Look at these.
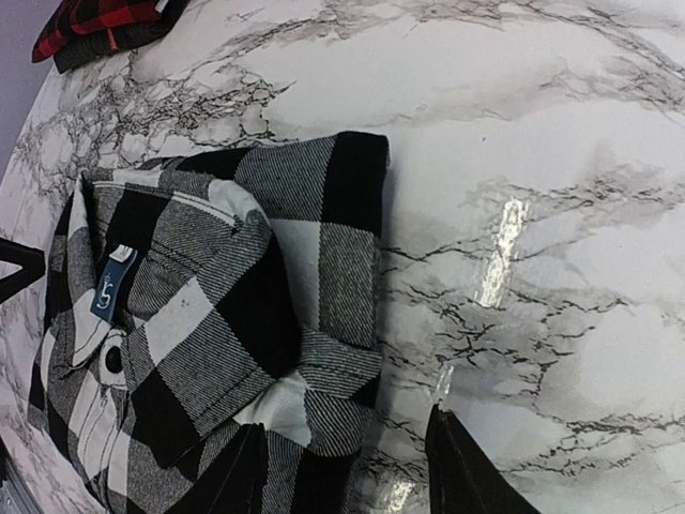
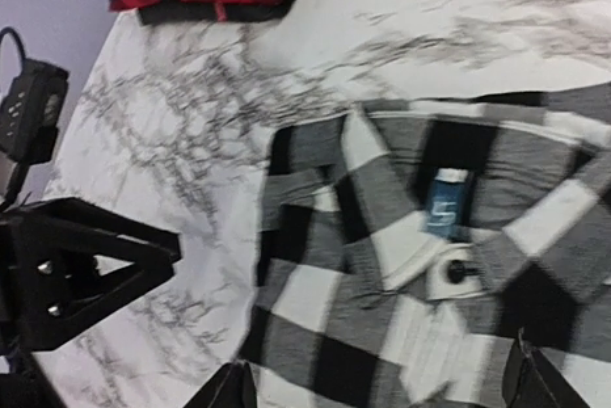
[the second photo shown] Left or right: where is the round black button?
Right

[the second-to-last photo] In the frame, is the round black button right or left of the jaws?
Left

